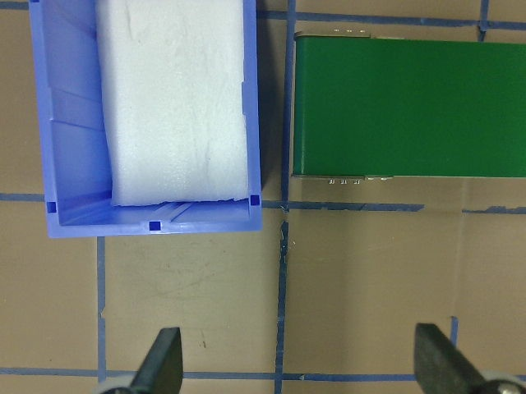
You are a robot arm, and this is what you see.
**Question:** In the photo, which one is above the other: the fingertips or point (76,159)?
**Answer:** point (76,159)

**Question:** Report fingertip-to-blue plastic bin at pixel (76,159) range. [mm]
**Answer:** 327 millimetres

